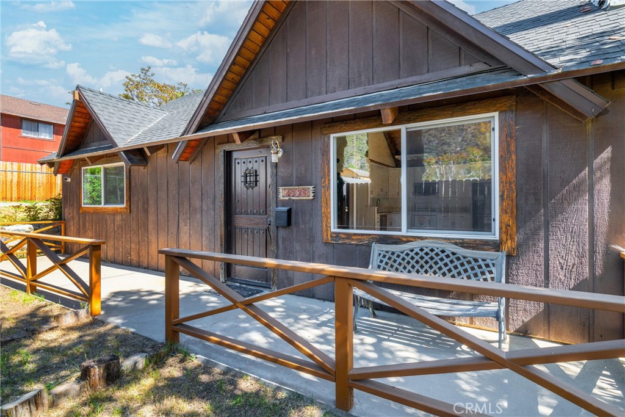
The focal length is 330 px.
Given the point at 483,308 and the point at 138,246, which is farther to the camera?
the point at 138,246

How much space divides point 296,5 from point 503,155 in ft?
11.5

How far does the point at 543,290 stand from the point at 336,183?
9.88 ft

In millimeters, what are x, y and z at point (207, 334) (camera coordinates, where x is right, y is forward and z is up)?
(-914, 2842, -1103)

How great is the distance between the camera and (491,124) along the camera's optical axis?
132 inches

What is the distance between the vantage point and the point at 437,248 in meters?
3.51

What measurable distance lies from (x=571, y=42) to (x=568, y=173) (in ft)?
4.10

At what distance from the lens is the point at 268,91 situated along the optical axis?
499 cm

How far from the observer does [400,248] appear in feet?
12.0

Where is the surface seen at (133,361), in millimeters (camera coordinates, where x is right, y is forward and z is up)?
(-1422, 2592, -1215)

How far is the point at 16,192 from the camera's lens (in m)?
13.4

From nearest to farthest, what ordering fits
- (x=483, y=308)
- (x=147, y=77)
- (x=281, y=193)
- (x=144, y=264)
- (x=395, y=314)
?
1. (x=483, y=308)
2. (x=395, y=314)
3. (x=281, y=193)
4. (x=144, y=264)
5. (x=147, y=77)

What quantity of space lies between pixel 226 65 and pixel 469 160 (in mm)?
3679

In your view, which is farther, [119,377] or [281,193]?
[281,193]

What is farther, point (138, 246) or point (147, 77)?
point (147, 77)

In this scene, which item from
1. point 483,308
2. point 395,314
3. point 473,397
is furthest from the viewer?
point 395,314

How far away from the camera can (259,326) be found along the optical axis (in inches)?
137

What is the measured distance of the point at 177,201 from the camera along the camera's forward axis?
6105 millimetres

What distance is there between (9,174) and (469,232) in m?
17.0

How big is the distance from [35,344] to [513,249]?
184 inches

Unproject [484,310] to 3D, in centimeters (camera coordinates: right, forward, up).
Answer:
(145, 275, -86)

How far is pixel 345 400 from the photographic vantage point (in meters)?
2.06

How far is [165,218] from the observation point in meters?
6.29
